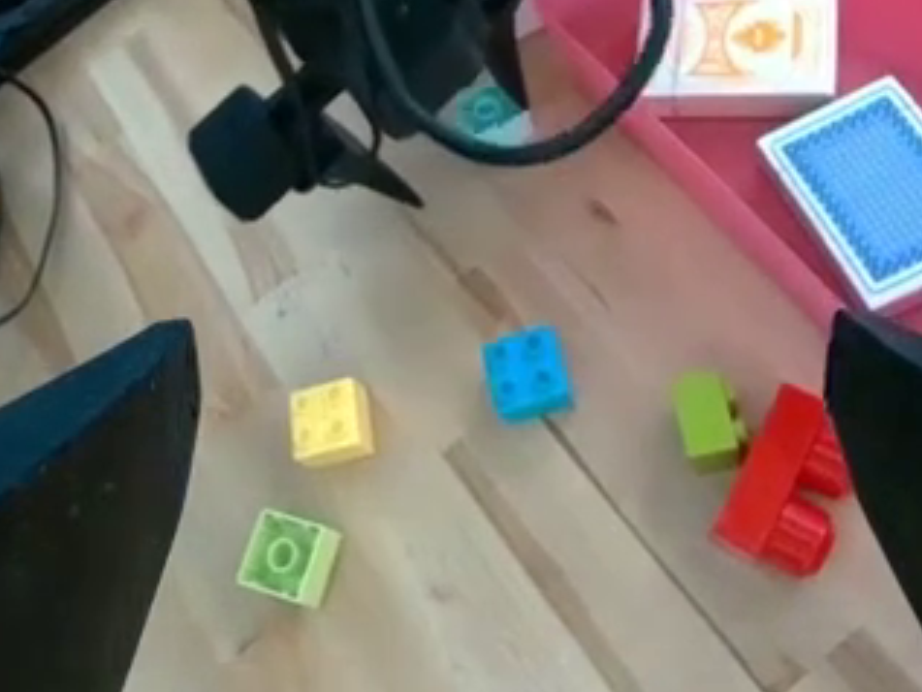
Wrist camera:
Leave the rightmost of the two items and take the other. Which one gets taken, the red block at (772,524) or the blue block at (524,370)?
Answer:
The blue block
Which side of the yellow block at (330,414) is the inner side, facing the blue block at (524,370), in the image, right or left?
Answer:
Right
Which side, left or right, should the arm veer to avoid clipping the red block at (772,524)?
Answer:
Left
